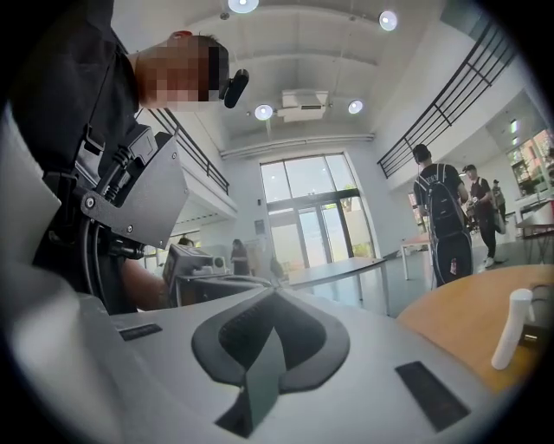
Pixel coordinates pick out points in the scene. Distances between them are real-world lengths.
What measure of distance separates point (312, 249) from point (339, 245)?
46.03 inches

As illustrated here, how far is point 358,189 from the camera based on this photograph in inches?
202.75

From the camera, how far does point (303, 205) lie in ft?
17.34

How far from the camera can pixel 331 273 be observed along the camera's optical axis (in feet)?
5.57

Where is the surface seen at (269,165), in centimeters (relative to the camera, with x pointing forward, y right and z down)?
(569.0, -31.0, -256.0)

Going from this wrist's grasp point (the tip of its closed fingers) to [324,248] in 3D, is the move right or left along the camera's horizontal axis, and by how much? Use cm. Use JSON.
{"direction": "right", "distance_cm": 190.1}

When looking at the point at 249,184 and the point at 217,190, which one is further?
the point at 249,184

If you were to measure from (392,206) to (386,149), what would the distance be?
2.57 meters

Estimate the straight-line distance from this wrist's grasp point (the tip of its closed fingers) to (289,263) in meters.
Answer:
5.05

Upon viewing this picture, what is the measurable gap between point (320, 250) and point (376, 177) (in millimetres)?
4246

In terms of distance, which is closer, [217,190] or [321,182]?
[217,190]

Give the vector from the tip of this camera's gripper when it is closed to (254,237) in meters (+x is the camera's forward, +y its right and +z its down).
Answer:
(4.666, -0.824, 0.547)

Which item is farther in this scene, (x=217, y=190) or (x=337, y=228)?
(x=337, y=228)

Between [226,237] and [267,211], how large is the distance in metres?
1.94

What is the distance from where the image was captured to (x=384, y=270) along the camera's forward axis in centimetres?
148.7

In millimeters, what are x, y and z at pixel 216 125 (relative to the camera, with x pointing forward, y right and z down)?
(4218, -2361, -3796)

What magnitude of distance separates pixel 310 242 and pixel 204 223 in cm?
434.5

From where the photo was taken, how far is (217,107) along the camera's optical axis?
12.613 feet

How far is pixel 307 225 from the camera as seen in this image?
5.15 metres

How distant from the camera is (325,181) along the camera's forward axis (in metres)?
5.42

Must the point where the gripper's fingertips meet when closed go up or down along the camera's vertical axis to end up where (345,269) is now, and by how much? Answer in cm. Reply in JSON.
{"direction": "down", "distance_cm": 65.8}

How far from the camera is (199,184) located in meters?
2.69

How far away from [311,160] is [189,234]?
20.897ft

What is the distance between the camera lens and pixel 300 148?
5.32m

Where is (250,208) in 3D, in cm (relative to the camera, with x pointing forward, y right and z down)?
(501.1, -100.9, -48.8)
